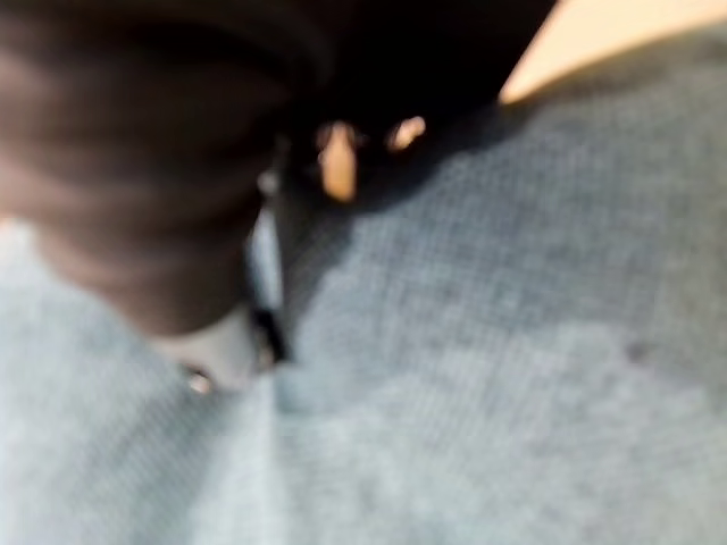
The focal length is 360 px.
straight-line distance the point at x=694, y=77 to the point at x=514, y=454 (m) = 0.096
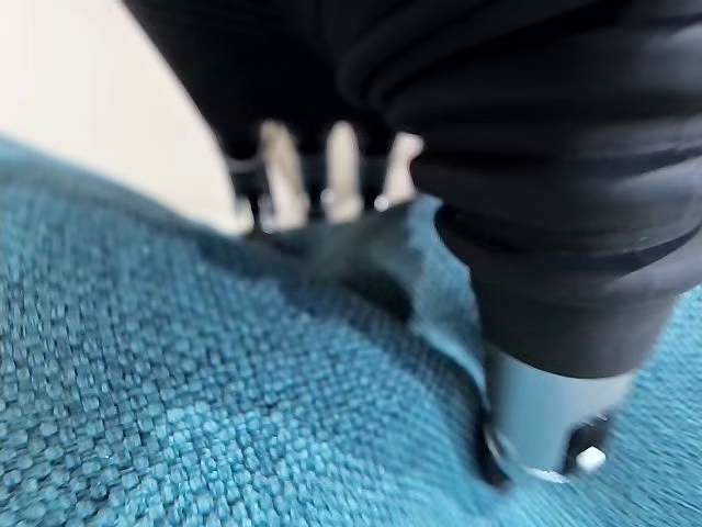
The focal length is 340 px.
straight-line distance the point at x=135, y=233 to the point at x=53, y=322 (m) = 0.027
